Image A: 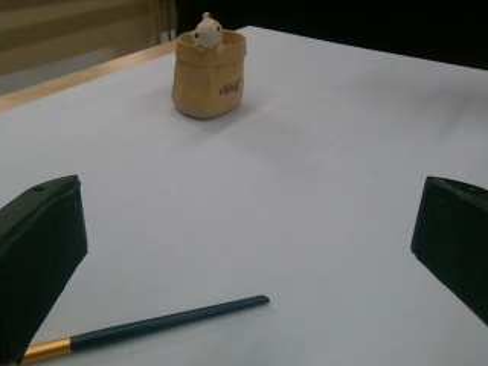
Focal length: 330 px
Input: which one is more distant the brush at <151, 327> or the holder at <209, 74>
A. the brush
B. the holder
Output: B
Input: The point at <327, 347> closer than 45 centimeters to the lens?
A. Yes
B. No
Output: A
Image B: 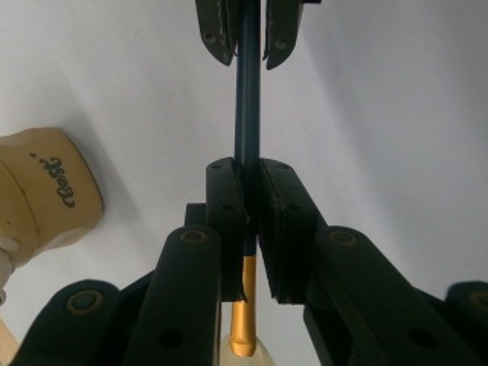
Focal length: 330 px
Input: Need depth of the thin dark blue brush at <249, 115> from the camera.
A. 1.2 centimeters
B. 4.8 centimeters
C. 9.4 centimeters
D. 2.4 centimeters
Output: C
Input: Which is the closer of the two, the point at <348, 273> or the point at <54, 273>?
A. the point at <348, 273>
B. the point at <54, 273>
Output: A
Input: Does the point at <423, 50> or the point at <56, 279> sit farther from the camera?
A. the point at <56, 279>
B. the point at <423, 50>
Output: A
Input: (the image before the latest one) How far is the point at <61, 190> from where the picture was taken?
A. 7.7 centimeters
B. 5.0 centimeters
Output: A
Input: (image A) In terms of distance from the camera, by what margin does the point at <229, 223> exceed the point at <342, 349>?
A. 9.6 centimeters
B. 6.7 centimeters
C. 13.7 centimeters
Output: B
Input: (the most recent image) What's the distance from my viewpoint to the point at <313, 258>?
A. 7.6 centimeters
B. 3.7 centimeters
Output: A
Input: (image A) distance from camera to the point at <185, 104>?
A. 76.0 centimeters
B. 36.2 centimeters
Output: B
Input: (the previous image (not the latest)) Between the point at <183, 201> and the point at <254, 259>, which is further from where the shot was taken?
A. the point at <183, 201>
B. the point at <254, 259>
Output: A
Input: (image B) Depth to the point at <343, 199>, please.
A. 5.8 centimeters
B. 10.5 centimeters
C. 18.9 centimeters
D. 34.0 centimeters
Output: C
